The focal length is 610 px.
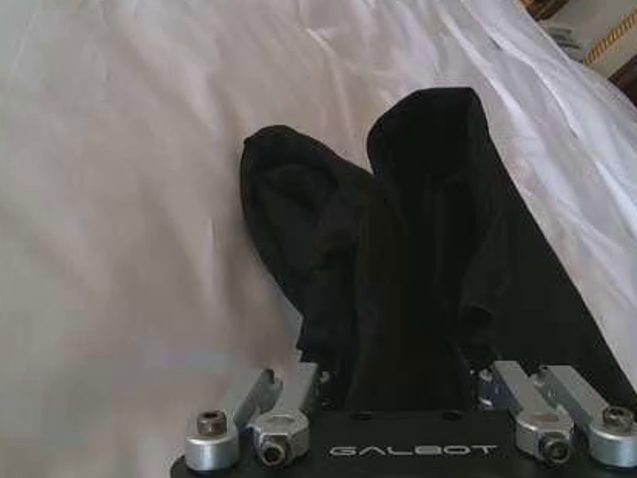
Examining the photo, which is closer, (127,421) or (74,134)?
(127,421)

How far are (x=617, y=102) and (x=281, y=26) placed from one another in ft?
5.404

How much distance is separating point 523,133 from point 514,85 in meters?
0.183

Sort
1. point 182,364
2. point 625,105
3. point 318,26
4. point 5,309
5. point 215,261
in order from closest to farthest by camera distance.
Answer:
point 5,309 < point 182,364 < point 215,261 < point 318,26 < point 625,105

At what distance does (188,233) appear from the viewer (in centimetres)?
21.9

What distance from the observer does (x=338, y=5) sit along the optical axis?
1.742 feet

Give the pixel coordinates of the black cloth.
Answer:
[421,196]

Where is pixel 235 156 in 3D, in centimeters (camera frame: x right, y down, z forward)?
(-3.5, -3.5, 26.1)

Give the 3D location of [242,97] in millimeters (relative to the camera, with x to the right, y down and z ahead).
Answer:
(-36, -67, 292)

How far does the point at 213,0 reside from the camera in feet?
1.100

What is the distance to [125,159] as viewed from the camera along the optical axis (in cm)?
21.7

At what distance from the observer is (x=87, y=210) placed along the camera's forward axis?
0.636 ft

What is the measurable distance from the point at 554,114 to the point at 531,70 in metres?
0.158

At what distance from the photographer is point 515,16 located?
1.297 m

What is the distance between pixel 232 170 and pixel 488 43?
0.940 meters

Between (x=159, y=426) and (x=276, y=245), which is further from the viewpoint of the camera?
(x=276, y=245)

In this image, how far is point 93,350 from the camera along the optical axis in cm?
17.0

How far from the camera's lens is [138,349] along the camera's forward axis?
0.181 m
